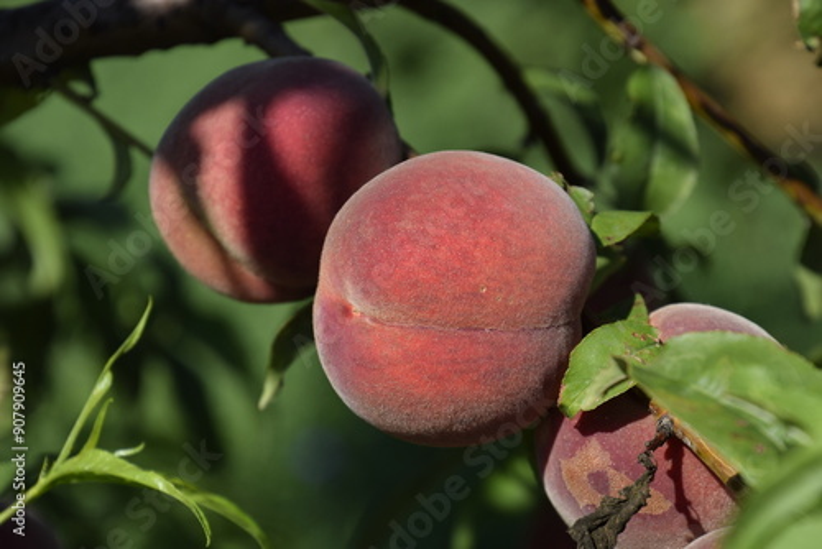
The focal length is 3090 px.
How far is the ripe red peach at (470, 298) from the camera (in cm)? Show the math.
Opposite edges: (454, 150), (454, 446)
Actual span ≈ 6.9 cm
Span in the image = 446 - 150 = 296 px
Depth = focal length * actual span / span in the image = 3090 * 6.9 / 296 = 72.0 cm
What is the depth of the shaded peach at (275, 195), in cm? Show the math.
Opposite edges: (341, 63), (198, 280)
Actual span ≈ 6.5 cm
Span in the image = sqrt((341 - 198)^2 + (280 - 63)^2) = 260 px
Depth = focal length * actual span / span in the image = 3090 * 6.5 / 260 = 77.2 cm
